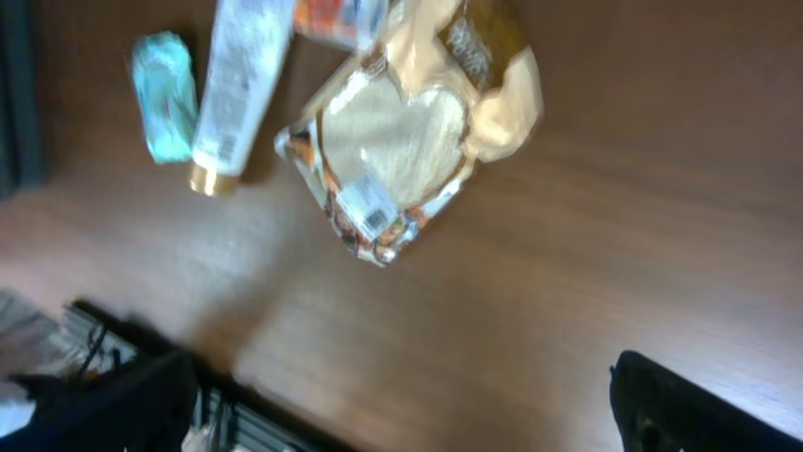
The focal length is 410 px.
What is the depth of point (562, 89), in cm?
27.9
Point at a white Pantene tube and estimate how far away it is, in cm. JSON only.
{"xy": [252, 32], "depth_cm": 34.6}
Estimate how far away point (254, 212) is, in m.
0.424
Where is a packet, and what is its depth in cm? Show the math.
Position in the image: (428, 107)
Edges: (317, 201), (515, 25)
Size in the image = √((515 − 317)² + (201 − 25)²) = 265 px
Physical size ≈ 20.8 cm
Distance from the camera = focal length × physical size / size in the image = 410 × 20.8 / 265 = 32.2 cm
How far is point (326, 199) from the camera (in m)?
0.357
